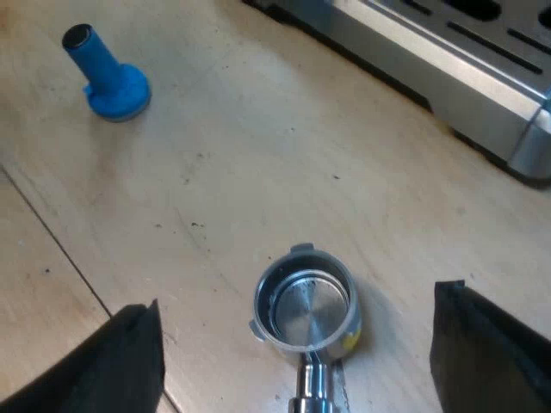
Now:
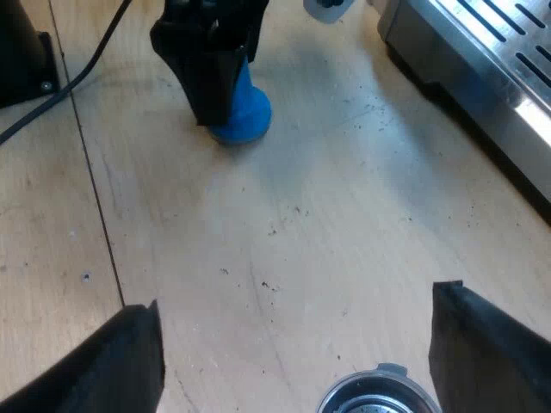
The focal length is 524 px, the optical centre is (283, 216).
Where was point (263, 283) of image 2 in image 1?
[193, 223]
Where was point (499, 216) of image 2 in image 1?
[360, 101]
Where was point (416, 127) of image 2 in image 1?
[275, 49]
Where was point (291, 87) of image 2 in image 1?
[159, 50]
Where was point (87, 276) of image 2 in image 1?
[47, 270]
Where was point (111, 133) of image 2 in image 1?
[18, 147]
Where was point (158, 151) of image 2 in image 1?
[65, 148]
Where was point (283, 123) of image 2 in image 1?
[163, 84]
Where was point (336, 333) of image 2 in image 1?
[260, 240]
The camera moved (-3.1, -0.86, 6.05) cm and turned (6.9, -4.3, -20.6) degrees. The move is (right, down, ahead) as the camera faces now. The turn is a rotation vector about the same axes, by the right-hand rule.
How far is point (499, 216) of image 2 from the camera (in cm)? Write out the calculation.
In image 1: (360, 101)
Lens distortion: small
With the camera's turn undone = (360, 101) rotated by (-6.9, 4.3, 20.6) degrees = (423, 204)
Parallax in x = 423 − 499 = -76 px
Pixels from centre = 423 − 283 = 140 px
Depth = (focal length × move right − pixels from centre × move ahead) / parallax = (524 × (-3.1) − 140 × 6.05) / (-76) = (-1624.4 − 847) / (-76) = -2471.4 / (-76) = 32.5 cm
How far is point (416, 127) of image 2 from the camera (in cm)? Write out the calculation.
In image 1: (275, 49)
Lens distortion: small
With the camera's turn undone = (275, 49) rotated by (-6.9, 4.3, 20.6) degrees = (360, 129)
Parallax in x = 360 − 416 = -56 px
Pixels from centre = 360 − 283 = 77 px
Depth = (focal length × move right − pixels from centre × move ahead) / parallax = (524 × (-3.1) − 77 × 6.05) / (-56) = (-1624.4 − 465.85) / (-56) = -2090.25 / (-56) = 37.3 cm
